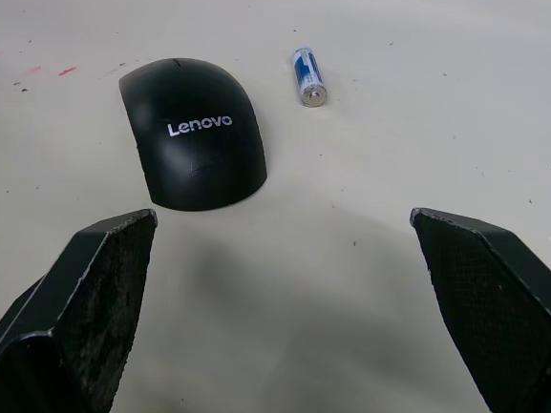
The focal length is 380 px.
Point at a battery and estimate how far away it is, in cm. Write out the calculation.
Pixel: (312, 92)
Edges: (297, 81), (320, 73)
Size in pixels = √((320 − 297)² + (81 − 73)²) = 24 px
True size ≈ 1.3 cm
Distance from the camera = focal length × true size / size in pixels = 380 × 1.3 / 24 = 20.6 cm
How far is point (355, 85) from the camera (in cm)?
20.6
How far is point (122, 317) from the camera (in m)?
0.077
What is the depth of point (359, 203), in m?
0.145
